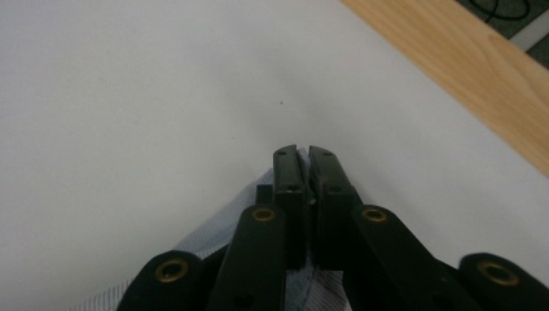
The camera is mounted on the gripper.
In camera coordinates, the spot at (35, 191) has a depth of 13 centimetres.
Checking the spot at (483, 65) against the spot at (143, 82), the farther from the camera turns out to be the spot at (483, 65).
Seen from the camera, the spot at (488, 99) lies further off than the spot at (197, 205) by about 6 centimetres.
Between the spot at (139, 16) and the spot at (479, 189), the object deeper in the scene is the spot at (139, 16).
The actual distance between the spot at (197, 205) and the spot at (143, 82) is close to 8 centimetres.
